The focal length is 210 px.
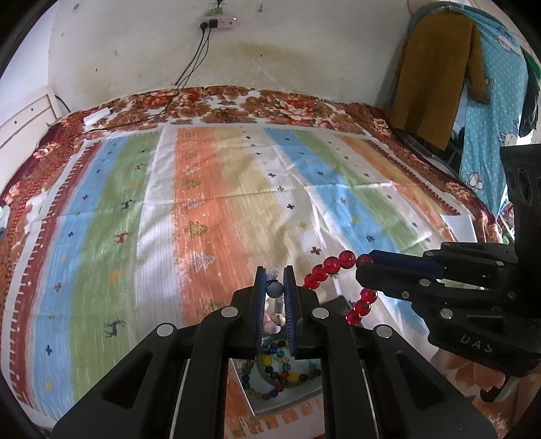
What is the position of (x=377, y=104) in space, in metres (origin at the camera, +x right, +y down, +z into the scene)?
(0.740, -0.846, 1.175)

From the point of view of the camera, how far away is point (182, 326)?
0.719 feet

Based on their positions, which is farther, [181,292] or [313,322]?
[181,292]

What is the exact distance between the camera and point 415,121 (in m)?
0.889

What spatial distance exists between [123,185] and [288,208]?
38.2 centimetres

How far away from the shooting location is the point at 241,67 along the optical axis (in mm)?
829

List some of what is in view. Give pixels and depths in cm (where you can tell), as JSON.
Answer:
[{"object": "tray", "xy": [288, 398], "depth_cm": 17.6}, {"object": "bed", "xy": [236, 189], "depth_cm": 43.8}, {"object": "red bracelet", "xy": [332, 265]}]

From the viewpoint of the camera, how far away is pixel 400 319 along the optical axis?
0.863 feet

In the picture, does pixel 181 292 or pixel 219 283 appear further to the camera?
pixel 219 283

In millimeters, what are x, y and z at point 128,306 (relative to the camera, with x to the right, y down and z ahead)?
(-197, 113, 213)

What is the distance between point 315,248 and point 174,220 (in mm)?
257

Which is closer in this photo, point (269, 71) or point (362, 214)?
point (362, 214)

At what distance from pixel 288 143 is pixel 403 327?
0.628 metres

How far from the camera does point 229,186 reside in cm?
44.2

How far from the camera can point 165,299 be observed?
0.786ft

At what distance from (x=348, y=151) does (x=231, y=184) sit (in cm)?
52.4

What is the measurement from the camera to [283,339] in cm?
22.4

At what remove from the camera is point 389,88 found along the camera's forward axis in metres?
1.090
